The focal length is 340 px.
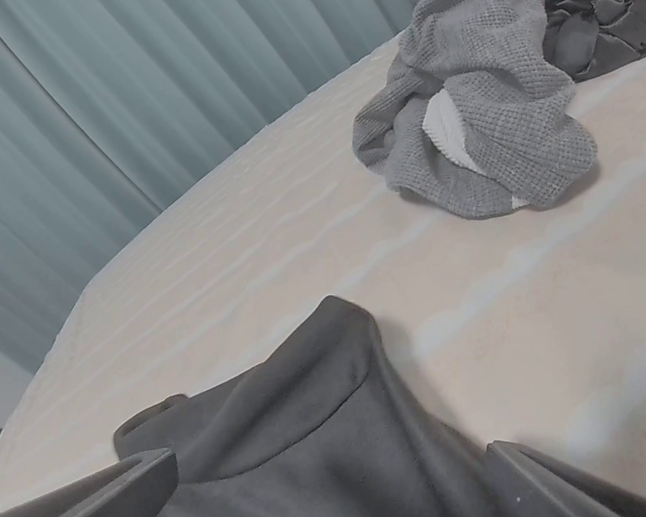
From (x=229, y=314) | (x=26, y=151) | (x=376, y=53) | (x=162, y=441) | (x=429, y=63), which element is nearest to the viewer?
(x=162, y=441)

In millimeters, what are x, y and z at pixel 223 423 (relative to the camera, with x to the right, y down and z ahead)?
(-50, 81, 154)

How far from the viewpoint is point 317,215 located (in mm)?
321

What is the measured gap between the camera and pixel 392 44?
847 millimetres

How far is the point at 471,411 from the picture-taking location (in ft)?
0.39

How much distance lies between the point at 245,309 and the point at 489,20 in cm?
27.1

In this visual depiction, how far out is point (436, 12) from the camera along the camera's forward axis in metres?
0.21

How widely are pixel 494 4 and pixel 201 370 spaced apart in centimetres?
33.0

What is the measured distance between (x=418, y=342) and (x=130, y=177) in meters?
1.50

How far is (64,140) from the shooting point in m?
1.21

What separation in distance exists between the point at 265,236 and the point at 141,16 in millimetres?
1260

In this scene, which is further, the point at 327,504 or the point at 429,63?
the point at 429,63

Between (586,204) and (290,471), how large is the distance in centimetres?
19.4

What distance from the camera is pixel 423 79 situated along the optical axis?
25.3 centimetres

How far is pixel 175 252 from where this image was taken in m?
0.58

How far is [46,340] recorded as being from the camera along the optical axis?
1745mm

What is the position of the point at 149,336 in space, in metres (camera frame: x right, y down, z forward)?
(-0.207, 0.090, 0.374)

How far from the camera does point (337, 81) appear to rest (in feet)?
2.88

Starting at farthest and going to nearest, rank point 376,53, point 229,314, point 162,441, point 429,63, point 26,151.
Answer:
point 26,151, point 376,53, point 229,314, point 429,63, point 162,441

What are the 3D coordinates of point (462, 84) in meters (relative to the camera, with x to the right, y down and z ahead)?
(0.084, -0.105, 0.187)

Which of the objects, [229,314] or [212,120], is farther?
[212,120]

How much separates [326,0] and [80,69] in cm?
98.6

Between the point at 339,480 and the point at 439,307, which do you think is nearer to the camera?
the point at 339,480
